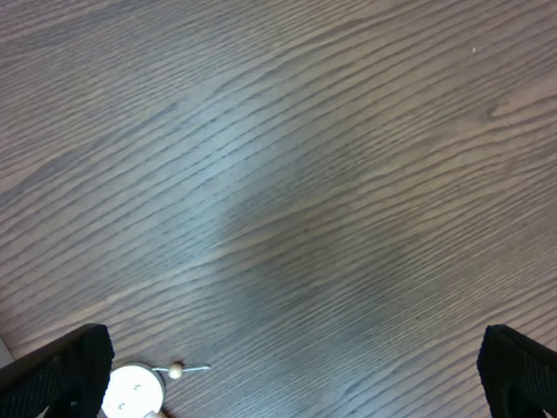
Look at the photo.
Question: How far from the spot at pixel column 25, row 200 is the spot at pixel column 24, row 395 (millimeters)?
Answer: The straight-line distance between the spot at pixel column 24, row 395 and the spot at pixel column 25, row 200 is 295 mm.

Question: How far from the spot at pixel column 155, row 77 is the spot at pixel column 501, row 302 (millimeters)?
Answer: The straight-line distance between the spot at pixel column 501, row 302 and the spot at pixel column 155, row 77 is 361 mm.

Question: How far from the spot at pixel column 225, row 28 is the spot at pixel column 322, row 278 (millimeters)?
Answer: The straight-line distance between the spot at pixel column 322, row 278 and the spot at pixel column 225, row 28 is 225 mm.

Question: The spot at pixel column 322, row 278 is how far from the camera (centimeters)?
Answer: The spot at pixel column 322, row 278 is at a depth of 33.5 cm.

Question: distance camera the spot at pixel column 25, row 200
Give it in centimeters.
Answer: From the lens, the spot at pixel column 25, row 200 is about 31.4 cm away.

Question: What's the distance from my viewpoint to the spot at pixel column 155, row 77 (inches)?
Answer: From the viewpoint of this photo, the spot at pixel column 155, row 77 is 12.4 in away.

